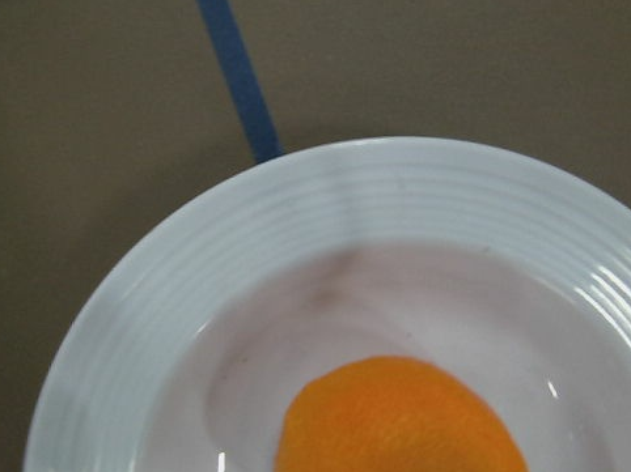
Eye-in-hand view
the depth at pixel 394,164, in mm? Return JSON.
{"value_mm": 180}
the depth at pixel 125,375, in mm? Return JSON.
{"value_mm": 175}
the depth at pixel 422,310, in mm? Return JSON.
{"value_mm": 200}
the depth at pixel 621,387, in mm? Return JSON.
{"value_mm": 194}
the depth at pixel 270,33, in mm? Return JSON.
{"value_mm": 210}
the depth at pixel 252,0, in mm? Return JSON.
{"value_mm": 210}
